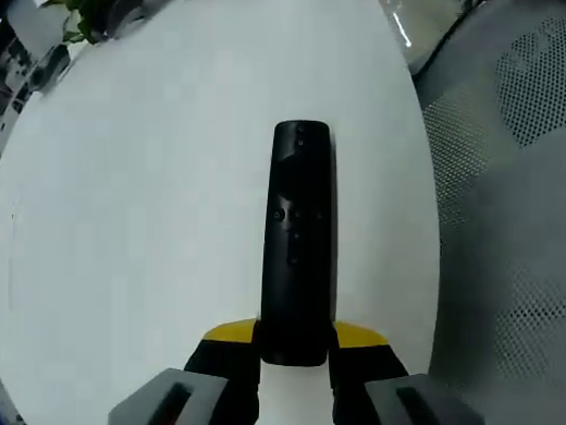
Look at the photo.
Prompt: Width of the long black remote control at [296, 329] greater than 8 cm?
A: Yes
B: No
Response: B

